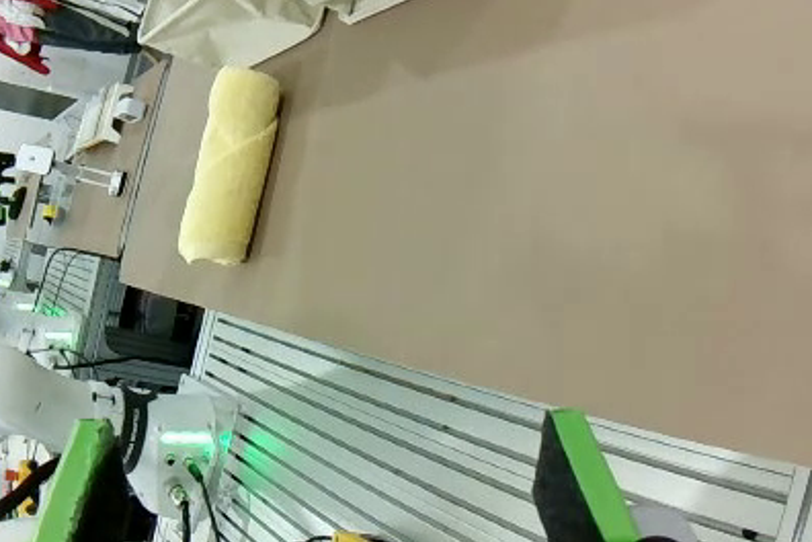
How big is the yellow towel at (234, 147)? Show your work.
Real span ≈ 21.2 cm
Endpoints: (209, 260), (253, 69)
Span in pixels = √((253 - 209)² + (260 - 69)²) = 196 px
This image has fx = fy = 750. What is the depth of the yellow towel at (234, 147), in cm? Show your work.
Distance from the camera = focal length · real span / span in pixels = 750 · 21.2 / 196 = 81.1 cm
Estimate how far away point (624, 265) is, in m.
0.39
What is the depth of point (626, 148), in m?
0.41
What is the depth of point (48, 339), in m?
1.99
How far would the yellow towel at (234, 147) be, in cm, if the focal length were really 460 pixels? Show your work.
Distance from the camera = focal length · real span / span in pixels = 460 · 21.2 / 196 = 49.8 cm
